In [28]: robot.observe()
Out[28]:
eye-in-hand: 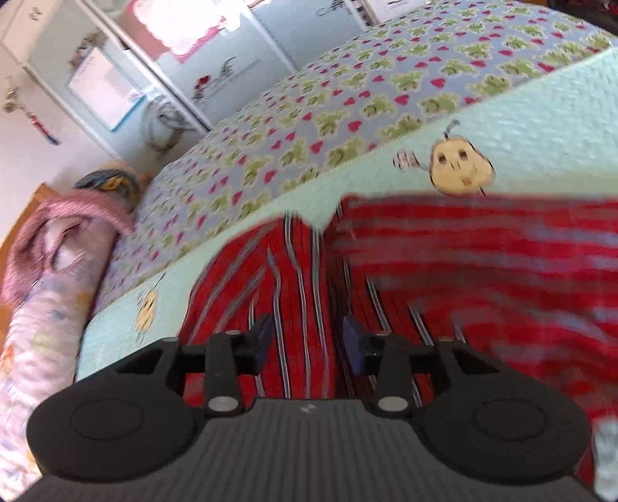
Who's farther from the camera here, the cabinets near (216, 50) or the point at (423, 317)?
the cabinets near (216, 50)
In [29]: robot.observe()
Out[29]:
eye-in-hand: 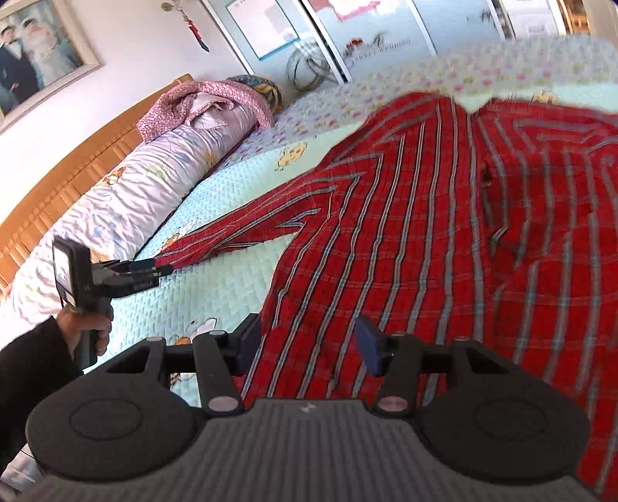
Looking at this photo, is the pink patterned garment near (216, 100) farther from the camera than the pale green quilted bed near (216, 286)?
yes
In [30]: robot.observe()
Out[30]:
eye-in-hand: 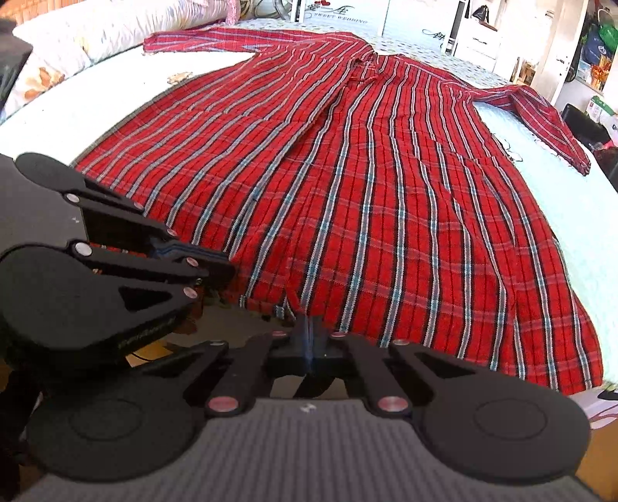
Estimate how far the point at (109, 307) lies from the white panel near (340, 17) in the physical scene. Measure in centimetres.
263.8 cm
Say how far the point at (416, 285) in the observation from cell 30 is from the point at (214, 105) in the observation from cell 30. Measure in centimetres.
27.2 cm
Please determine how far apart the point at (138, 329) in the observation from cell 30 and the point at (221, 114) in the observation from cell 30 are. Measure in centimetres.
25.0 cm
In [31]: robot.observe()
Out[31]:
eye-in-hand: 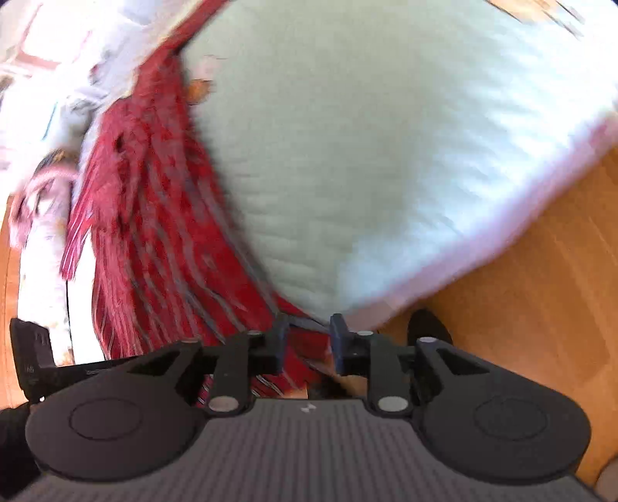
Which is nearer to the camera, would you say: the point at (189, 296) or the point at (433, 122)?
the point at (433, 122)
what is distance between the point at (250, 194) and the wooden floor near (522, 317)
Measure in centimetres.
57.6 cm
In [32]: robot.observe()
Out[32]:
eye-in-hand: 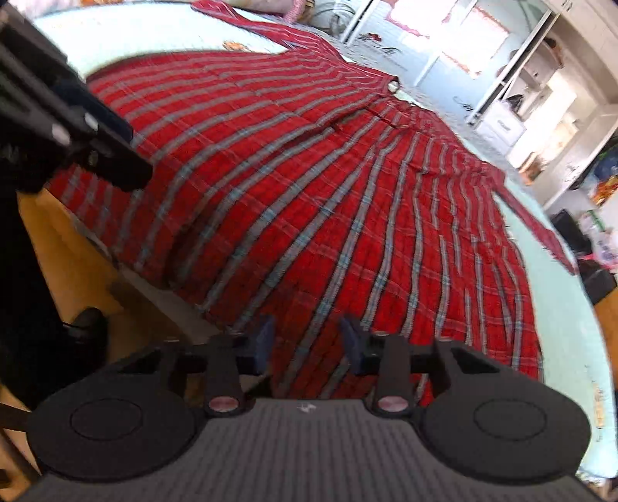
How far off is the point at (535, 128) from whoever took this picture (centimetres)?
212.1 cm
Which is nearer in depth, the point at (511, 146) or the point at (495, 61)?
the point at (495, 61)
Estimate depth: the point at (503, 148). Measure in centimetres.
196.3 cm
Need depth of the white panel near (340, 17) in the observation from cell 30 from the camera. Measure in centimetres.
179.0 cm
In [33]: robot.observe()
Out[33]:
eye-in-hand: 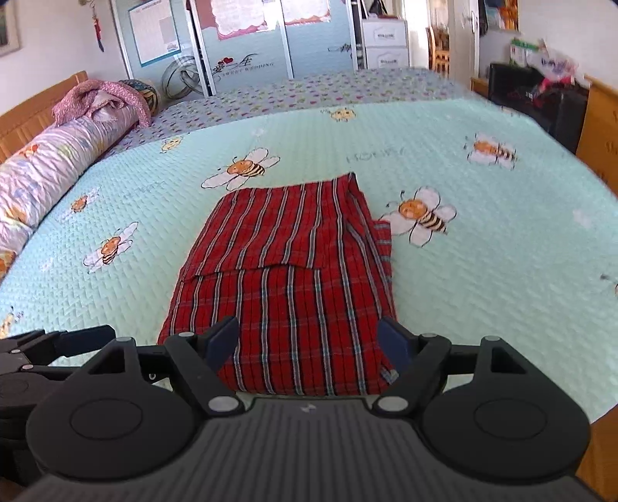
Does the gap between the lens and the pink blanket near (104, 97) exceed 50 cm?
yes
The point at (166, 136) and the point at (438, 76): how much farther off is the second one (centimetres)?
14.6 cm
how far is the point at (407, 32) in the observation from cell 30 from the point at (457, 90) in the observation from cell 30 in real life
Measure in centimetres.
202.9 cm
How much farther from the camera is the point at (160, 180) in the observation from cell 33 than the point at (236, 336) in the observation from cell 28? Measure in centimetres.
49.0 cm
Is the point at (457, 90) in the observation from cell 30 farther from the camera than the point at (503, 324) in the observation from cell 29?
yes
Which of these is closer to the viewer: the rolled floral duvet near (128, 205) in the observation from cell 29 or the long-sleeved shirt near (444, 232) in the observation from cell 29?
the long-sleeved shirt
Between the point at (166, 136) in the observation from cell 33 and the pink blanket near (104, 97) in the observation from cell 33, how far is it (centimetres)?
46.0 cm
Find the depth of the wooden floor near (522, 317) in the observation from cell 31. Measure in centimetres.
47.6 cm
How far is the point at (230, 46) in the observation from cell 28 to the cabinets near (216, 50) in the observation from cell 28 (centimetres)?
9.2 cm
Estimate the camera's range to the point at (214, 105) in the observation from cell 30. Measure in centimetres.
27.4 cm
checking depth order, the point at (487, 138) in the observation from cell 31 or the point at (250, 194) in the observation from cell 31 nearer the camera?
the point at (487, 138) in the observation from cell 31
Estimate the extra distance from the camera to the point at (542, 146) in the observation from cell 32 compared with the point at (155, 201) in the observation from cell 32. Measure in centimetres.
207.2 cm
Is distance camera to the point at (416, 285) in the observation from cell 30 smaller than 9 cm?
no
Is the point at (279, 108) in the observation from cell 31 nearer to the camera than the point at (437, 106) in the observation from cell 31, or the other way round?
the point at (437, 106) in the observation from cell 31
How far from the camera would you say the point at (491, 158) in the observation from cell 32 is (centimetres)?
104.3 cm
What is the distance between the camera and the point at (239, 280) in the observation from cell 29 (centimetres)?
38.9 cm
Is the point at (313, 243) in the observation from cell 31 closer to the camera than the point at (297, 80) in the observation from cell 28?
yes
